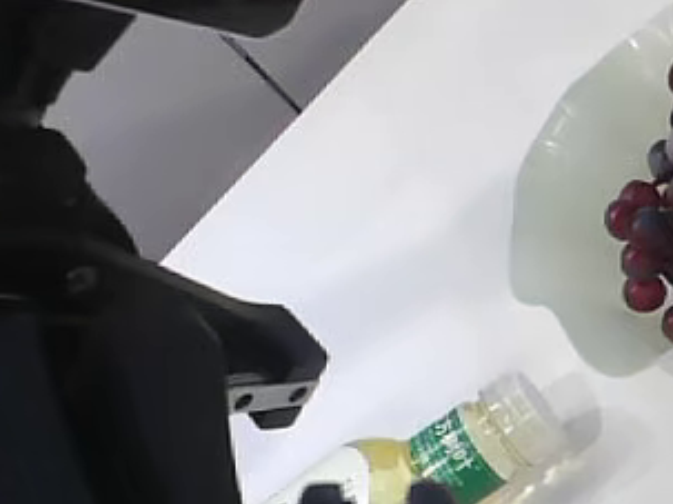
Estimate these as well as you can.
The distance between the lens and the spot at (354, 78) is 815 mm.
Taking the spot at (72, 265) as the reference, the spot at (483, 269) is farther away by 416 mm.
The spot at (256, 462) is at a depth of 629 mm.
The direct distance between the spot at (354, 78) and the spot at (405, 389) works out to 308 mm.
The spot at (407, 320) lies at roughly 616 mm from the camera.
